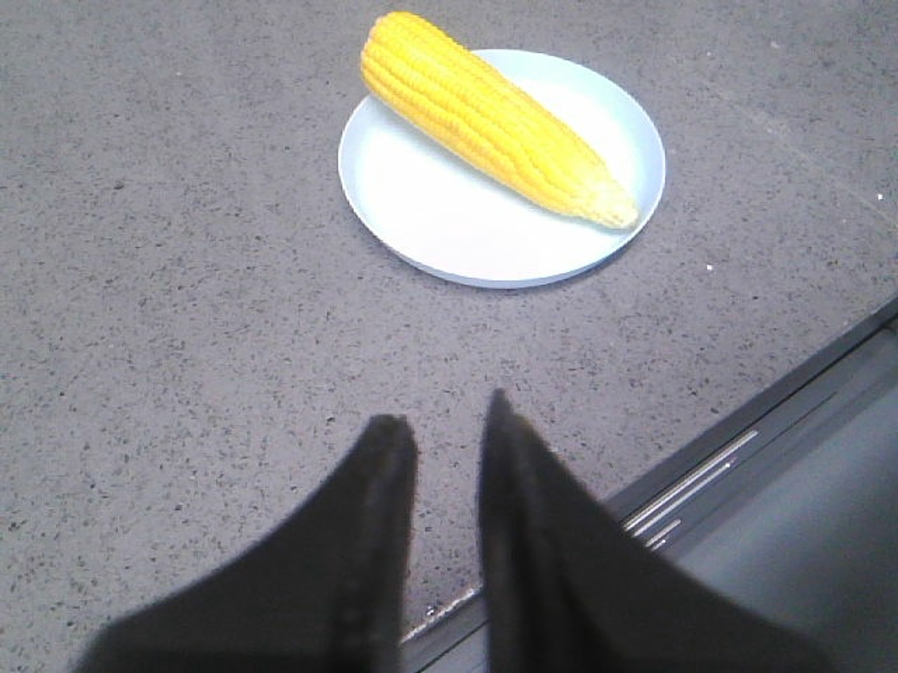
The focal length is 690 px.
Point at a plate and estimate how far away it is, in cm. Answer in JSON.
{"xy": [444, 216], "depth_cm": 38.2}
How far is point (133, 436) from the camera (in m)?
0.314
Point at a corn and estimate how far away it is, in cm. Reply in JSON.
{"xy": [418, 70], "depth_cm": 37.4}
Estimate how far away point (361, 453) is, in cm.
10.7
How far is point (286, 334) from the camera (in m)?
0.344
